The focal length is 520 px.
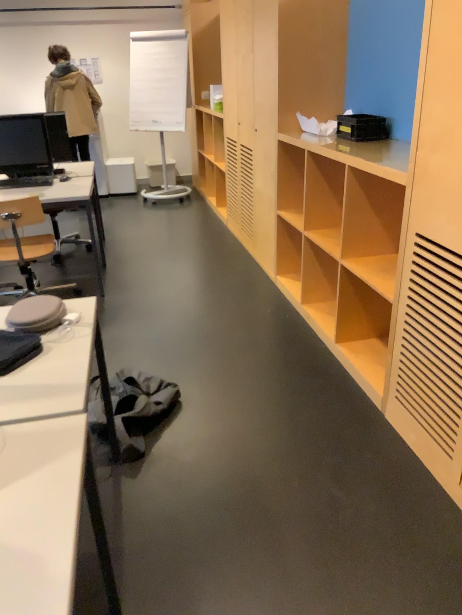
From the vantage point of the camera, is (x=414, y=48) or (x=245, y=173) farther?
(x=245, y=173)

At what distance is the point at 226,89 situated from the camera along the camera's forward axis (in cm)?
439

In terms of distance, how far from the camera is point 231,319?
327 centimetres

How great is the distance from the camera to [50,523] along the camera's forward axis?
92cm

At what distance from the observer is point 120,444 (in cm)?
212

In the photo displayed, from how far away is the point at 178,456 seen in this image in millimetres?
2135

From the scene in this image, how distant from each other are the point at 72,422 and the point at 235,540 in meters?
0.86

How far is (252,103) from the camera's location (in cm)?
392

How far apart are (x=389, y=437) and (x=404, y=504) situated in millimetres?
378

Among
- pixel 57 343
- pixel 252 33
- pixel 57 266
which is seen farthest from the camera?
pixel 57 266

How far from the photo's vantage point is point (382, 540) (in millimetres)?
1723

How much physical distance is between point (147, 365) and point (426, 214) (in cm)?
162

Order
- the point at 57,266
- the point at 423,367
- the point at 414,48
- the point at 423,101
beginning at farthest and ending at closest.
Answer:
the point at 57,266, the point at 414,48, the point at 423,367, the point at 423,101

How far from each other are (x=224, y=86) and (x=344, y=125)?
1887 millimetres

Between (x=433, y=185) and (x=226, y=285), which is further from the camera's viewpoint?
(x=226, y=285)

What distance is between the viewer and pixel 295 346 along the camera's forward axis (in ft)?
9.66

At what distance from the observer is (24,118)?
12.4 ft

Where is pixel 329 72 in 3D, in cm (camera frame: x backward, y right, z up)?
(-327, 63, 145)

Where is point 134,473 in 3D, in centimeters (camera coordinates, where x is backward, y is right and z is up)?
(-205, -38, -69)

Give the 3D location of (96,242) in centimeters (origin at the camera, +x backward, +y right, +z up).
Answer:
(-352, -91, 40)

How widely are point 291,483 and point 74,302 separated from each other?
3.45 feet

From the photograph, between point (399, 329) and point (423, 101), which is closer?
point (423, 101)

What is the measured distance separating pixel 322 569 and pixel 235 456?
0.59 m
